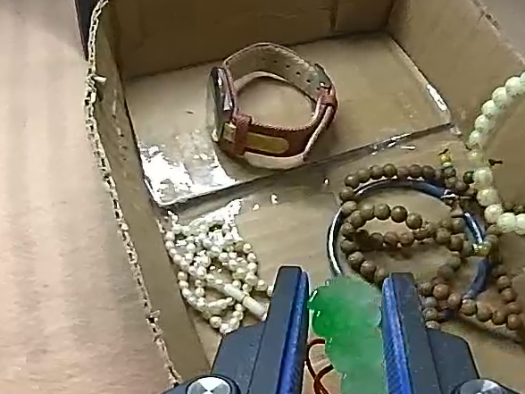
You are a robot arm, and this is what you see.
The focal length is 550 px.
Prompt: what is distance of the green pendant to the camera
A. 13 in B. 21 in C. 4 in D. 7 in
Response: C

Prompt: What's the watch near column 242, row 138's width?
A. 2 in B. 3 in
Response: A

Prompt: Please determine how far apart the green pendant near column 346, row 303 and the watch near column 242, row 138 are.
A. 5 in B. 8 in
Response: A

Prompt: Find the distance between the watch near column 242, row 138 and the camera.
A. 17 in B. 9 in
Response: B

